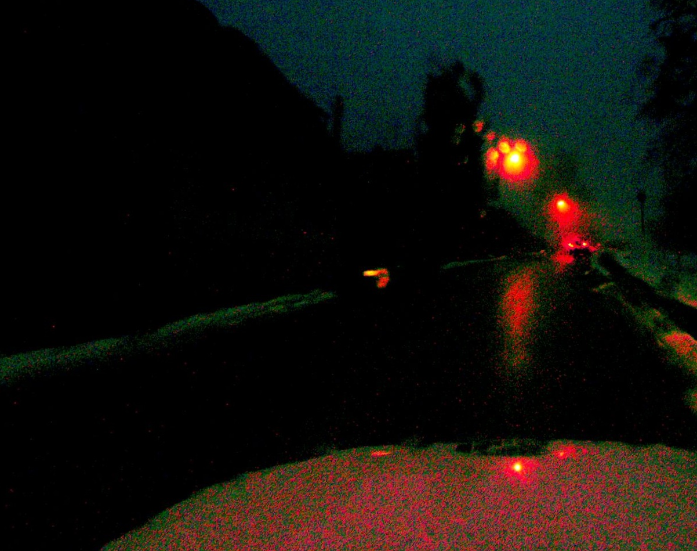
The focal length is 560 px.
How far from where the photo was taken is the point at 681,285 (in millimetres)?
11244

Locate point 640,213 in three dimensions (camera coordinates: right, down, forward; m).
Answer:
(8.69, -1.77, 15.18)

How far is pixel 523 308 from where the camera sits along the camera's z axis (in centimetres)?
1071

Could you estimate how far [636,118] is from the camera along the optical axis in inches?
450

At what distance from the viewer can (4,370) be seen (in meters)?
7.43

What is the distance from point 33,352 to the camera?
8101 millimetres

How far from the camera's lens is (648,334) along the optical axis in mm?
6941

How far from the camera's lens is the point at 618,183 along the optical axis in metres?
15.4

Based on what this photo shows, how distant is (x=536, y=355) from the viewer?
6743mm

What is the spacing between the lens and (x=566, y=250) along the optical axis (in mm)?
43762
